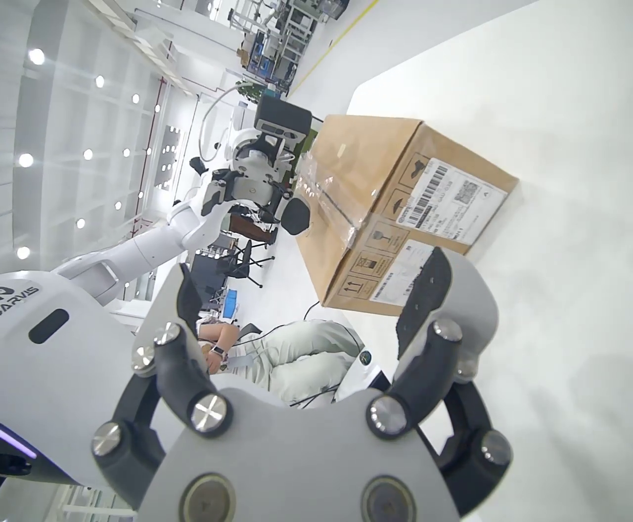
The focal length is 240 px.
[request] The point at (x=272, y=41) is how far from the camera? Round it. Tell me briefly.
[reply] I'd say 4.6 meters.
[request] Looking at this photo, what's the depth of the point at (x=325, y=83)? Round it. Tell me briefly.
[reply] 3.3 meters or so.
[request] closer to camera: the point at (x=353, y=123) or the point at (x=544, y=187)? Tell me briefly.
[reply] I'd say the point at (x=544, y=187).
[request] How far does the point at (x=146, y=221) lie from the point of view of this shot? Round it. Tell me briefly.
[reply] That's 6.1 meters.
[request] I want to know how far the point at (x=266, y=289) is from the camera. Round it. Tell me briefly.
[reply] 3.4 meters, roughly.
